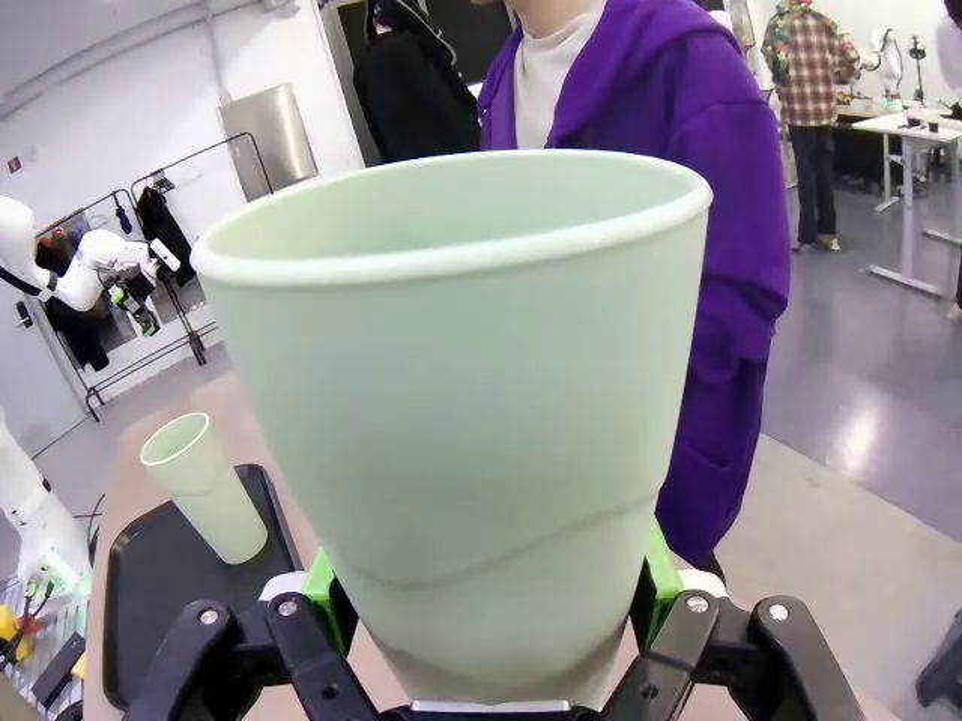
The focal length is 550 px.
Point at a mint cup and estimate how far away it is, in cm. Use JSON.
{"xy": [456, 331], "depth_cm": 5.4}
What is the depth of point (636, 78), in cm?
45.4
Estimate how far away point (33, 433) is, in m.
3.146
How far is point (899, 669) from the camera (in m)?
0.923
